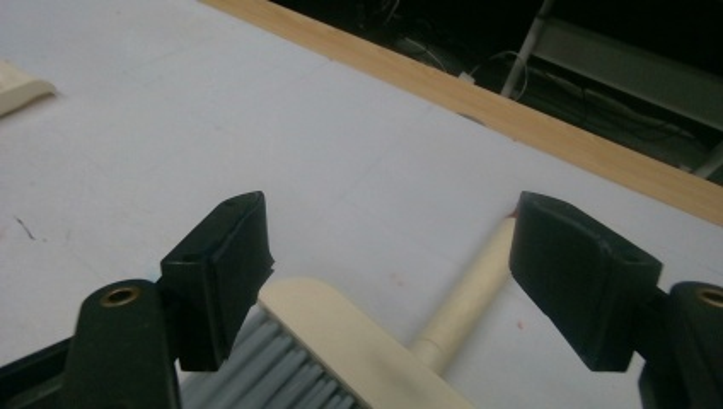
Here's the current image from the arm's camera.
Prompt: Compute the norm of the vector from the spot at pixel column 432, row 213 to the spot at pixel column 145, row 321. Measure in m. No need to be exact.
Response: Roughly 0.21 m

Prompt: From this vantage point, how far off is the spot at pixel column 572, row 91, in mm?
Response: Roughly 1462 mm

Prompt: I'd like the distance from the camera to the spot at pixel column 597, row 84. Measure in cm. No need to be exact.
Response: Roughly 137 cm

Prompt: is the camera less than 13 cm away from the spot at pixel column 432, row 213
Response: No

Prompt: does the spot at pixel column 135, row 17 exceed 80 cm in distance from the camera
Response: No

